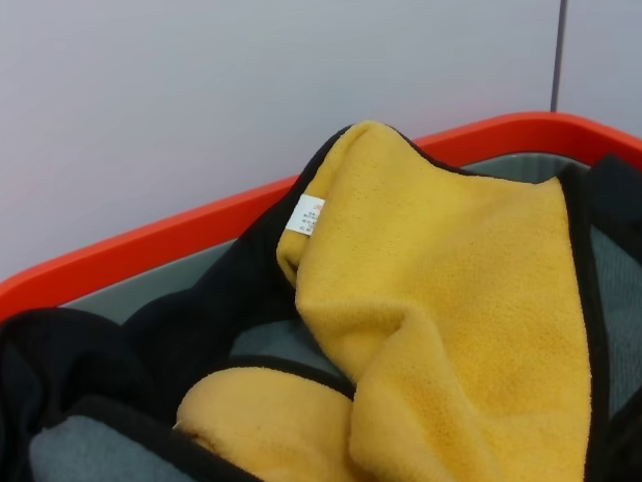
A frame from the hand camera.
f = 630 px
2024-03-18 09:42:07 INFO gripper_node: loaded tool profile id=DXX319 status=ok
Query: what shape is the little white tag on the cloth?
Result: it's roughly rectangular.
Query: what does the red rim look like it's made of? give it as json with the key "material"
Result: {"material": "plastic"}
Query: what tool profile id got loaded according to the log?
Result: it was DXX319
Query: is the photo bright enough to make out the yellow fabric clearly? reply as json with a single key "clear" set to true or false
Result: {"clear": true}
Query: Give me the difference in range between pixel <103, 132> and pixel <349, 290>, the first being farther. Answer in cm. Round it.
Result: 6
